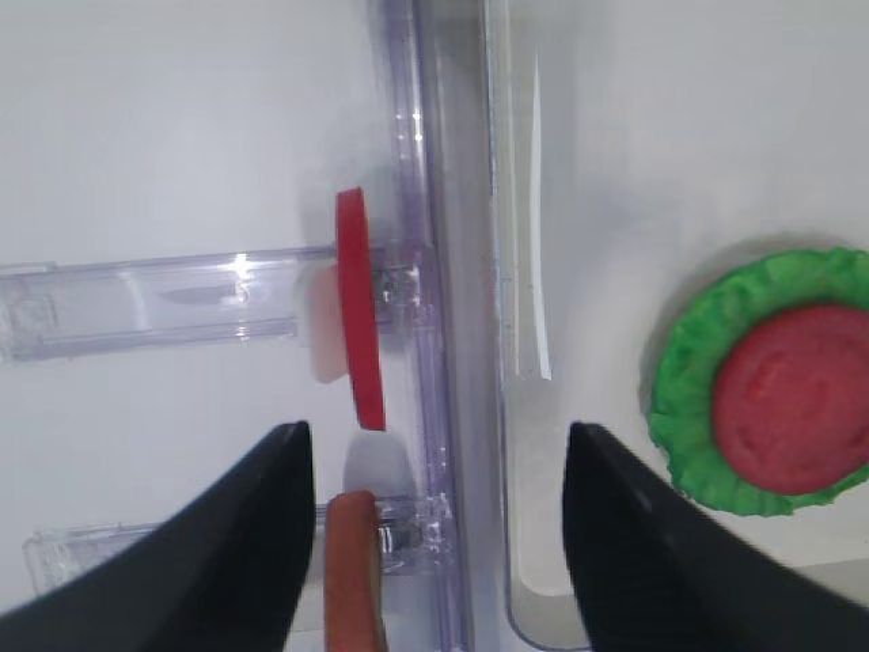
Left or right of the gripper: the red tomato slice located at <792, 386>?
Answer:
I'd say right.
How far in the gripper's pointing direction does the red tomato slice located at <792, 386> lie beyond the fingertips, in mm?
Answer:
Something like 128 mm.
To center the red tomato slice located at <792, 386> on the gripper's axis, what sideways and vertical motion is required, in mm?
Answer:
It's 140 mm right and 59 mm down in the gripper's frame.
